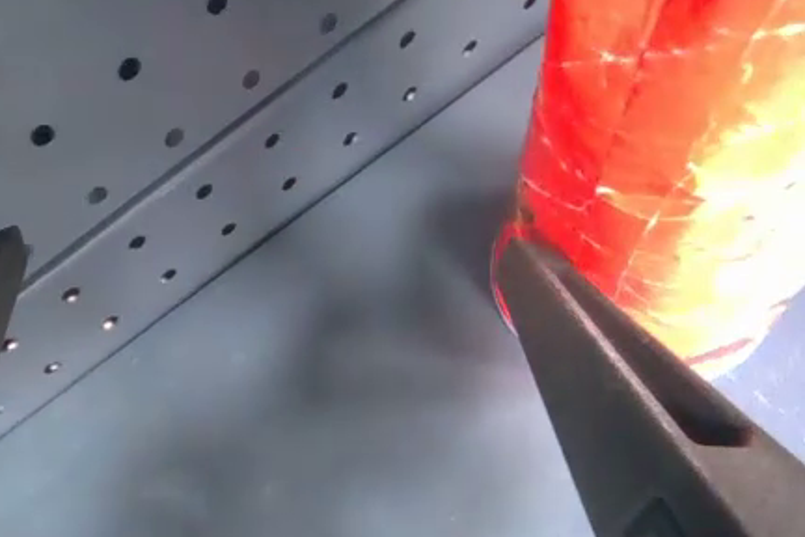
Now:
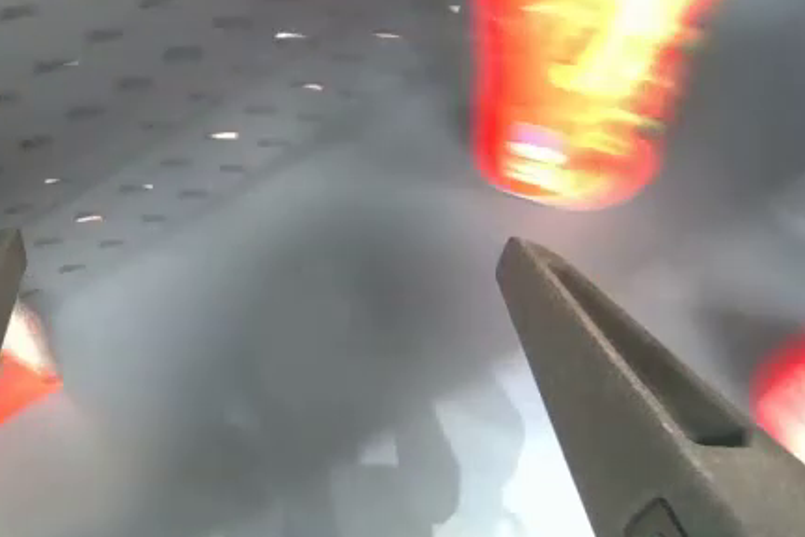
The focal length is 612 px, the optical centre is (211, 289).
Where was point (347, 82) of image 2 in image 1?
[308, 155]
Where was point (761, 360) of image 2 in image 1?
out of view
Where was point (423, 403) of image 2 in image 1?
out of view
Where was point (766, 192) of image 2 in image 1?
out of view
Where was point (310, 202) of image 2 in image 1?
[265, 350]
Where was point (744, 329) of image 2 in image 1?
out of view
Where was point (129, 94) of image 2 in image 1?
out of view
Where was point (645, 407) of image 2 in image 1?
on the gripper
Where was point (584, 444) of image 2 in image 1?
on the gripper
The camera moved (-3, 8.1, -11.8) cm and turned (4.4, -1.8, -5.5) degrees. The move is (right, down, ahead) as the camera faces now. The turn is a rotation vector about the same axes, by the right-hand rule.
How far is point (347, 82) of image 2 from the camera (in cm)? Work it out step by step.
Same point in image 1: (308, 155)
Lens distortion: small
With the camera's turn undone = (308, 155) rotated by (-4.4, 1.8, 5.5) degrees = (336, 214)
Disparity in y = 214 - 82 = 132 px
Pixels from centre = 214 - 289 = -75 px
Depth = (focal length * move down - pixels from centre * move ahead) / disparity = (612 * 8.1 - (-75) * (-11.8)) / 132 = (4957.2 - 885) / 132 = 4072.2 / 132 = 30.8 cm
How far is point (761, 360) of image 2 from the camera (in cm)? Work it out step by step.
Same point in image 1: out of view, so can't triangulate
Estimated depth ≈ 21.7 cm
